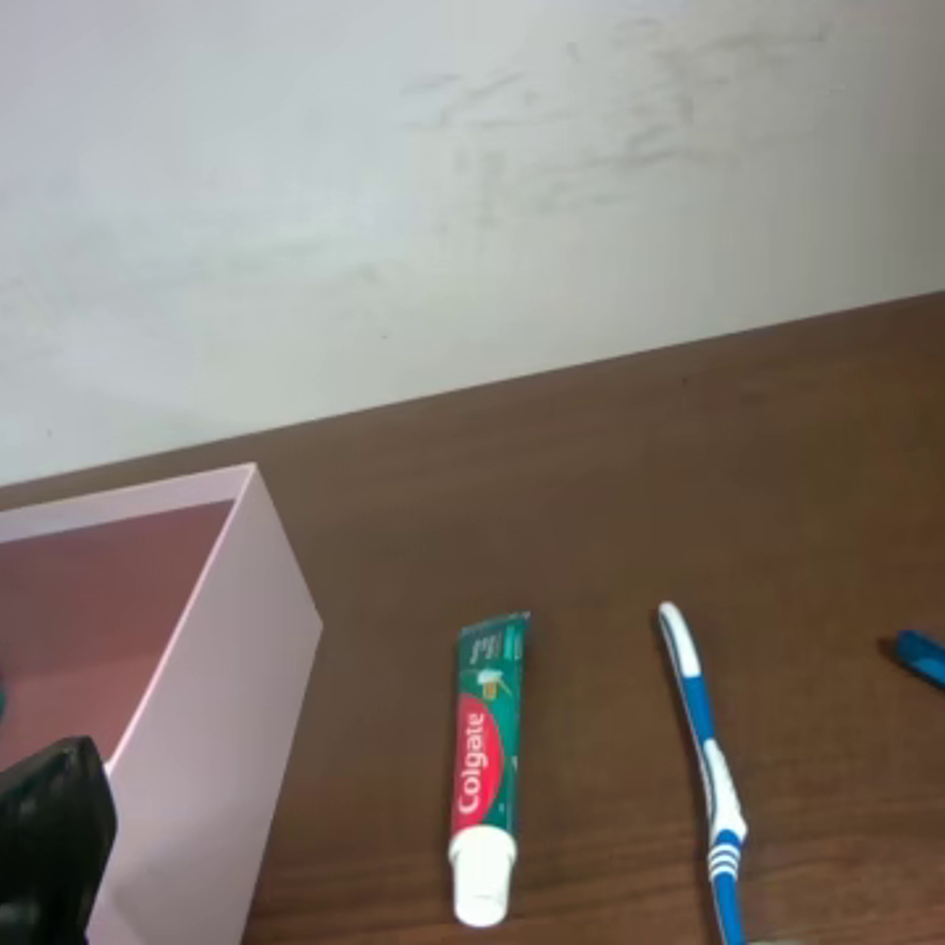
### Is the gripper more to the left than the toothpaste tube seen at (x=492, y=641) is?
No

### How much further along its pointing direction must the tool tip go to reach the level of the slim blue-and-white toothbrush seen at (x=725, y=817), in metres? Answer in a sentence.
For the fingertips to be even with the slim blue-and-white toothbrush seen at (x=725, y=817), the arm must advance 0.123 metres.

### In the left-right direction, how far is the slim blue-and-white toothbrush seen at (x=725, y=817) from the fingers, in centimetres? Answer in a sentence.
The horizontal offset in the image from the tool tip to the slim blue-and-white toothbrush seen at (x=725, y=817) is 6.4 centimetres to the right.

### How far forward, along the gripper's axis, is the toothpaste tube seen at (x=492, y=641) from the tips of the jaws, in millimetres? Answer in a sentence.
Moving straight along its axis, the tool tip reaches the level of the toothpaste tube seen at (x=492, y=641) after 225 millimetres.

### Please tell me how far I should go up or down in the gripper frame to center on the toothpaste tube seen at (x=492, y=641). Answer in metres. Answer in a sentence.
In the gripper frame, the vertical correction needed to align with the toothpaste tube seen at (x=492, y=641) is 0.144 metres down.

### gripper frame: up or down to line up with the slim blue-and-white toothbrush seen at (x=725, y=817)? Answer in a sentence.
To aim directly at the slim blue-and-white toothbrush seen at (x=725, y=817), the end effector must shift, in its own frame, down.

